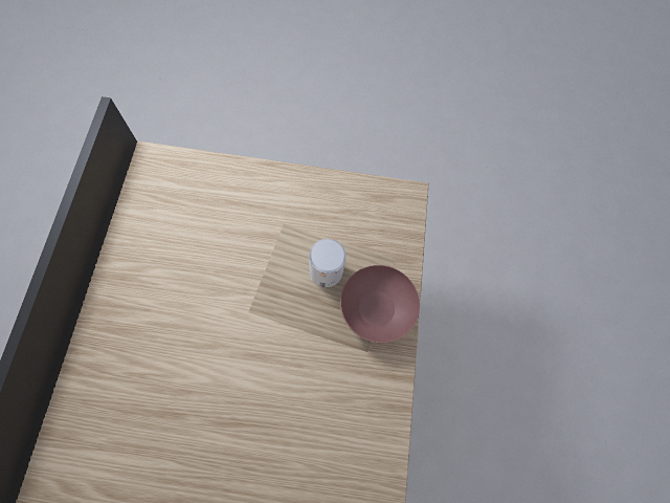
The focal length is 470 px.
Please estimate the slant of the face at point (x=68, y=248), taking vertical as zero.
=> 0 degrees
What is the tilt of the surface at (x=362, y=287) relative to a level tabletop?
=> 36 degrees
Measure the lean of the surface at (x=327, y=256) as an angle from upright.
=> 90 degrees
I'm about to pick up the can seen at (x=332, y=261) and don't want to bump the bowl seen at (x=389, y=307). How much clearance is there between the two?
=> 1.9 cm
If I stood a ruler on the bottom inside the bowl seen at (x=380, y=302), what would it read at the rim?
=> 5.1 cm
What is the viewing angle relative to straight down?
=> 21 degrees
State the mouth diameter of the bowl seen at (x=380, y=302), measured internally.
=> 16.2 cm
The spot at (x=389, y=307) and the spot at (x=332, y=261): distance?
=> 18.1 cm
